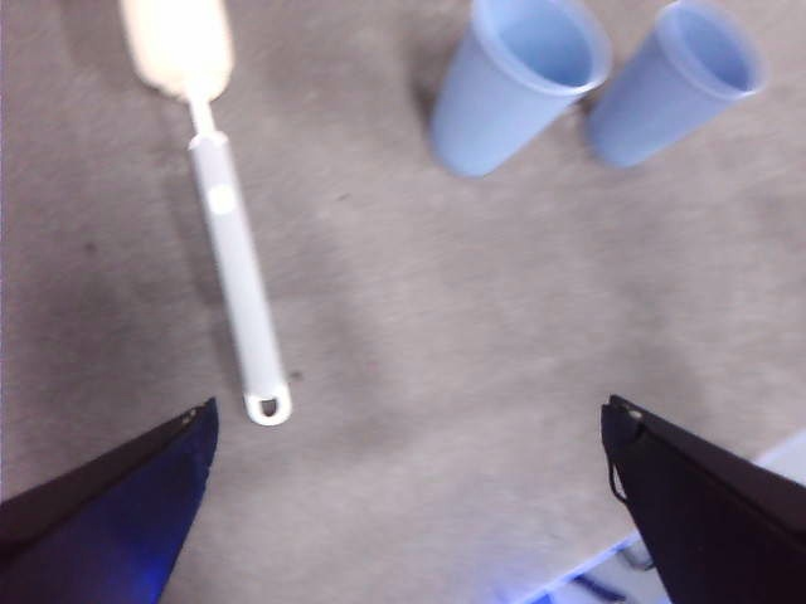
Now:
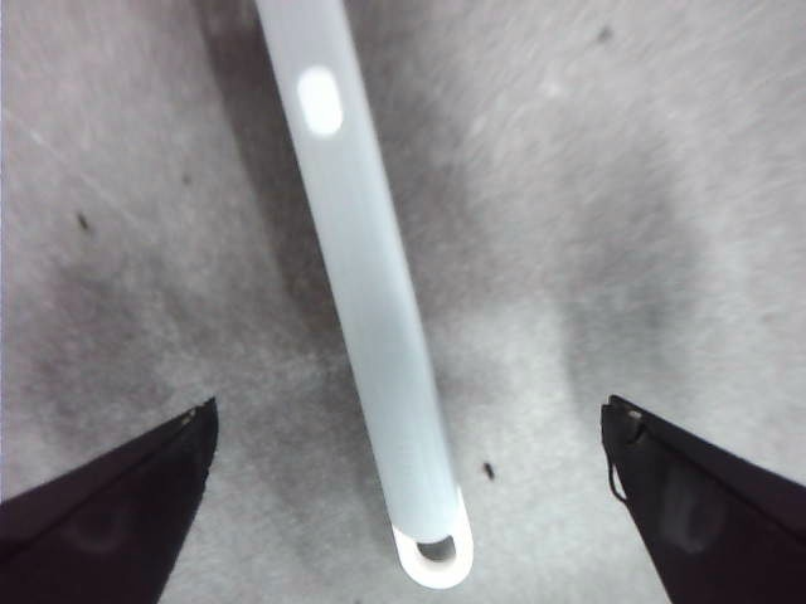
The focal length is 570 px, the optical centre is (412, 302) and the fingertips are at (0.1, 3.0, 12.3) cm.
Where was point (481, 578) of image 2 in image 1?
[293, 429]
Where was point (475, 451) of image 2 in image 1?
[291, 365]
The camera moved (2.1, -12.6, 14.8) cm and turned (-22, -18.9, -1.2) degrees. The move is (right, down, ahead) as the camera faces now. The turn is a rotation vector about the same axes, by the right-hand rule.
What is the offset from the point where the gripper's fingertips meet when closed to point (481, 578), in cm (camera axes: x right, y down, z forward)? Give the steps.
In image 1: (293, 429)
Lens distortion: small
Corrected for the turn = (293, 429) rotated by (22, 18.9, 1.2) degrees = (485, 205)
Parallax in y = 205 - 578 = -373 px
Pixels from centre = 205 - 302 = -97 px
Depth = (focal length · move down - pixels from centre · move ahead) / parallax = (570 · (-12.6) - (-97) · 14.8) / (-373) = (-7182 - (-1435.6)) / (-373) = -5746.4 / (-373) = 15.4 cm
Right of the camera = (x - centre x) · depth / focal length = (481 - 412) · 15.4 / 570 = 1.9 cm
Down from the camera = (y - centre y) · depth / focal length = (578 - 302) · 15.4 / 570 = 7.5 cm
Offset = (right, down, depth) - fingertips = (1.9, 7.5, 15.4) - (0.1, 3.0, 12.3) = (1.8, 4.5, 3.1) cm
Would the fingertips close on that exact spot? no
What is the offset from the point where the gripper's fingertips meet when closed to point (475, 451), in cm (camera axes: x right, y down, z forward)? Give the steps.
In image 1: (291, 365)
Lens distortion: small
Corrected for the turn = (291, 365) rotated by (22, 18.9, 1.2) degrees = (484, 140)
Parallax in y = 140 - 451 = -311 px
Pixels from centre = 140 - 302 = -162 px
Depth = (focal length · move down - pixels from centre · move ahead) / parallax = (570 · (-12.6) - (-162) · 14.8) / (-311) = (-7182 - (-2397.6)) / (-311) = -4784.4 / (-311) = 15.4 cm
Right of the camera = (x - centre x) · depth / focal length = (475 - 412) · 15.4 / 570 = 1.7 cm
Down from the camera = (y - centre y) · depth / focal length = (451 - 302) · 15.4 / 570 = 4.0 cm
Offset = (right, down, depth) - fingertips = (1.7, 4.0, 15.4) - (0.1, 3.0, 12.3) = (1.6, 1.0, 3.1) cm
Would the fingertips close on that exact spot? no
